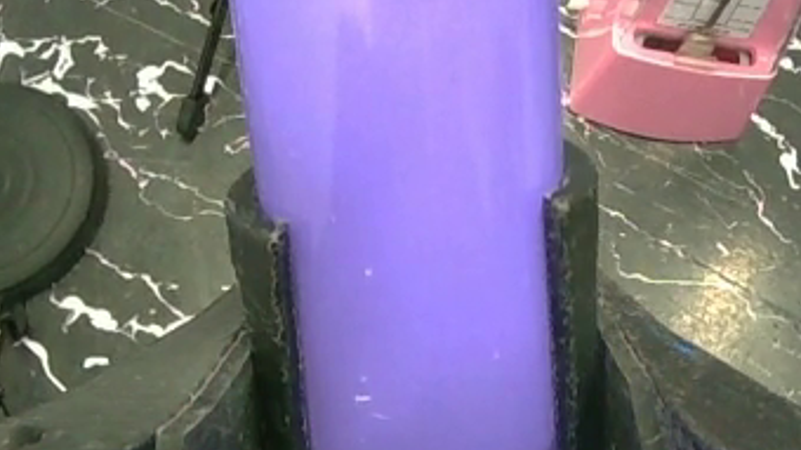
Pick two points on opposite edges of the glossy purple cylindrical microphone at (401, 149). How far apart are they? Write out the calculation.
Actual size ≈ 3.3 cm
Opposite edges: (253, 154), (562, 144)
Size in the image = sqrt((562 - 253)^2 + (154 - 144)^2) = 309 px
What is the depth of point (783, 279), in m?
0.467
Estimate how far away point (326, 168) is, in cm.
9.3
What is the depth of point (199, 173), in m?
0.460
